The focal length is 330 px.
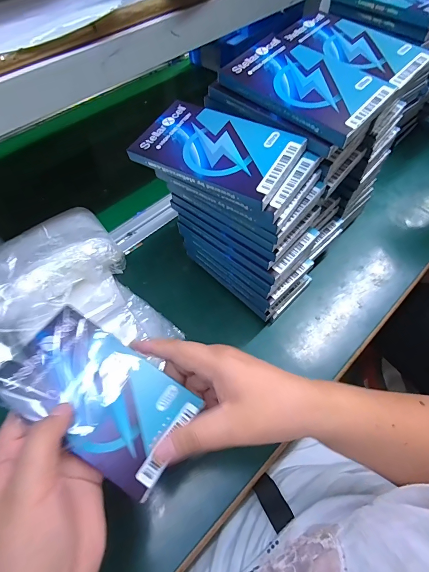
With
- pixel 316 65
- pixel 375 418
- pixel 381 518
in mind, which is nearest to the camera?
pixel 381 518

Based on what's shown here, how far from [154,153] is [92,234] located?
0.525ft

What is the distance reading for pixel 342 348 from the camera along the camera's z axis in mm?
371

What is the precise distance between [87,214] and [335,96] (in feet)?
1.09

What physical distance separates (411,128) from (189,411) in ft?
2.00

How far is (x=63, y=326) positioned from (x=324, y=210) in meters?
0.30

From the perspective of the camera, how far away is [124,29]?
307mm

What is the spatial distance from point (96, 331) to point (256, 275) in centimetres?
16.0

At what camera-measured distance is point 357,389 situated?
270mm

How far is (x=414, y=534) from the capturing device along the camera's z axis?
0.19m

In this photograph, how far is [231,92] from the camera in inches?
11.83

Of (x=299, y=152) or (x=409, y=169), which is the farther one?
(x=409, y=169)

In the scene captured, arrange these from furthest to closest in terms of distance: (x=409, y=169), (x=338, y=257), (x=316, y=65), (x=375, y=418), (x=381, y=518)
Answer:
(x=409, y=169), (x=338, y=257), (x=316, y=65), (x=375, y=418), (x=381, y=518)

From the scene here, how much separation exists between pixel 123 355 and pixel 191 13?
0.36m

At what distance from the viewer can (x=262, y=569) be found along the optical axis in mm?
233

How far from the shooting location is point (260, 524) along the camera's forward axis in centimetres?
32.3

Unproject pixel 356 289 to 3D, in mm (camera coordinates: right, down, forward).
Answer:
(179, 4, 414)

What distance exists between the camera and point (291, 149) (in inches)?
10.45

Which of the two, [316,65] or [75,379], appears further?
[316,65]

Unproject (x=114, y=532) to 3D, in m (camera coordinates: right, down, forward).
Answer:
(-0.101, 0.249, 0.334)

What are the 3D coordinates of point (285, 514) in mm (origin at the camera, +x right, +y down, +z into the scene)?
(69, 223, 320)

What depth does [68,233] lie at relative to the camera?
1.328 ft

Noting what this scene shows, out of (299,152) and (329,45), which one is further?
(329,45)
